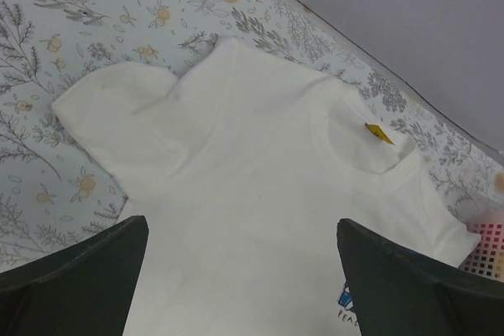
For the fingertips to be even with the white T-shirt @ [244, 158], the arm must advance 19.4 cm.
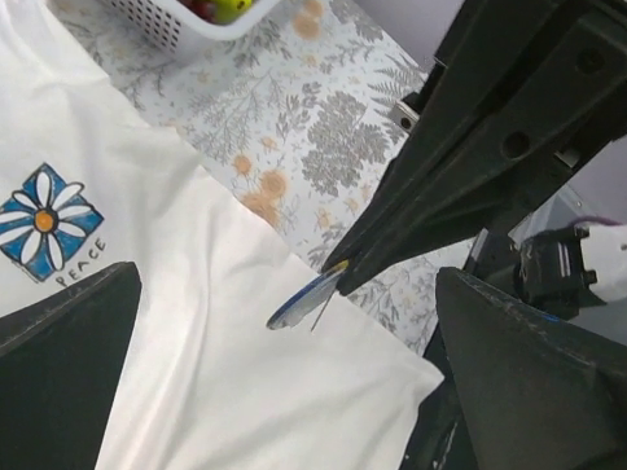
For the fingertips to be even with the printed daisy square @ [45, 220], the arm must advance 18.1 cm.
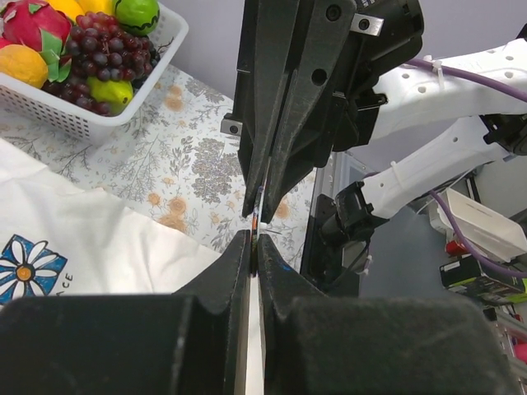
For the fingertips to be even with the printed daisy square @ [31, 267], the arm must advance 10.2 cm.
